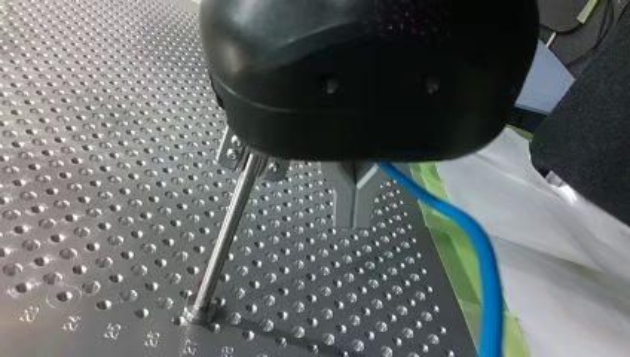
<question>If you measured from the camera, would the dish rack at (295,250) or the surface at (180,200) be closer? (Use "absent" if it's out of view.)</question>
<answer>absent</answer>
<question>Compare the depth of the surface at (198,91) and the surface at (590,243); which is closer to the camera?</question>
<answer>The surface at (198,91)</answer>
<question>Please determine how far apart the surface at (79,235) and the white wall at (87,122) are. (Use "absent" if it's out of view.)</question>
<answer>absent</answer>
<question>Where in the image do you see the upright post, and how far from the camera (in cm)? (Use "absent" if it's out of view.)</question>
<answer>(223,241), 23.2 centimetres</answer>
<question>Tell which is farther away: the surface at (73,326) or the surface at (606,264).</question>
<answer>The surface at (606,264)</answer>
